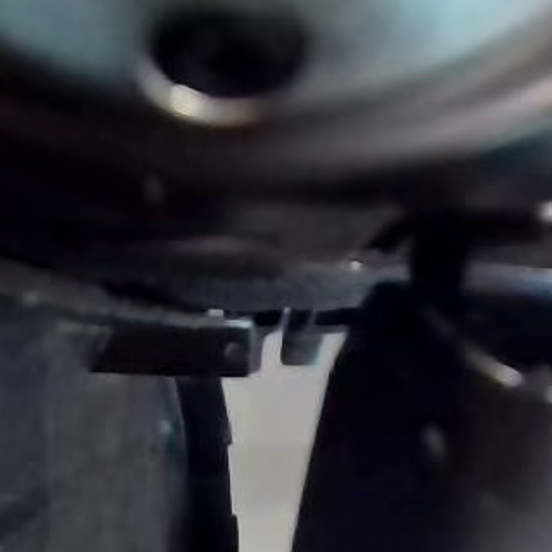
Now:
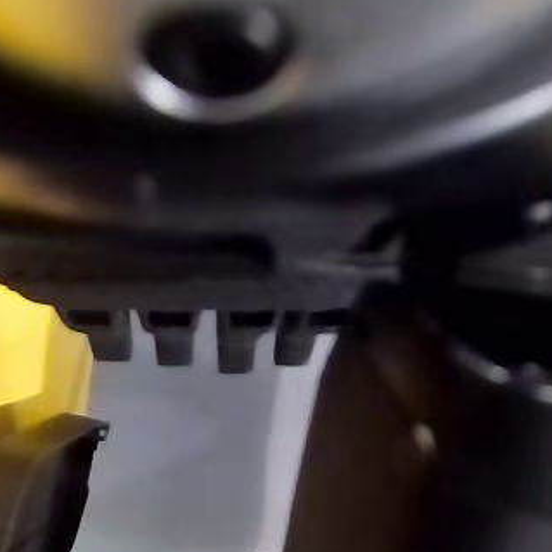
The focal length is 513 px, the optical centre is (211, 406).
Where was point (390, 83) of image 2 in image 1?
moved
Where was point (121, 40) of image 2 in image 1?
moved
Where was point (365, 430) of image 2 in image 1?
on the gripper
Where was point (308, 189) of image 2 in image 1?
on the gripper
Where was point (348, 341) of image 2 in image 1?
on the gripper
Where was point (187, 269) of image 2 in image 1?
on the gripper
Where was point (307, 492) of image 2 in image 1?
on the gripper
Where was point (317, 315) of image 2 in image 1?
on the gripper
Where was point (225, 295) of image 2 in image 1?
on the gripper
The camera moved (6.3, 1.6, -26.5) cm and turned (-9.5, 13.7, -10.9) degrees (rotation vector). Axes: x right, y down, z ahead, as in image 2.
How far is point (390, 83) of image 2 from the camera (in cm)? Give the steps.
In image 1: it moved, so can't triangulate
Depth ≈ 4.2 cm
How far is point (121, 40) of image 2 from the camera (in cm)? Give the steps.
In image 1: it moved, so can't triangulate
Depth ≈ 4.0 cm
